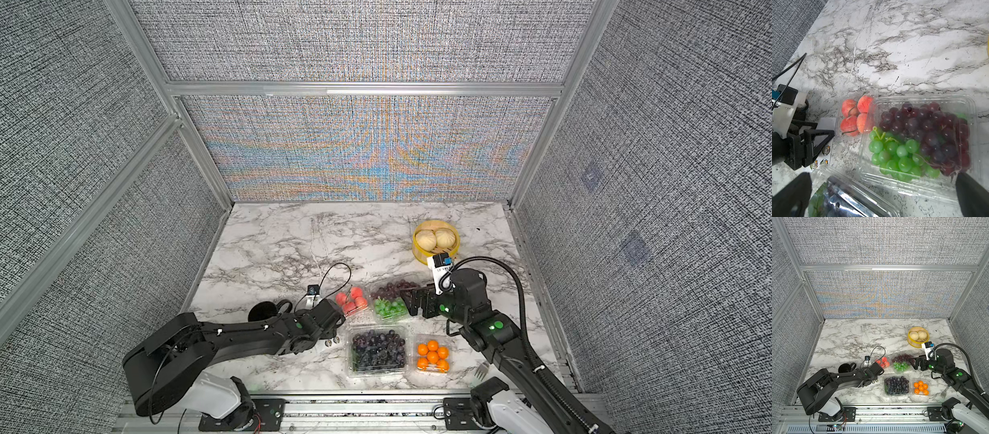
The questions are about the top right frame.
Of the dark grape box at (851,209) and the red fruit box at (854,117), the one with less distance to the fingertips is the dark grape box.
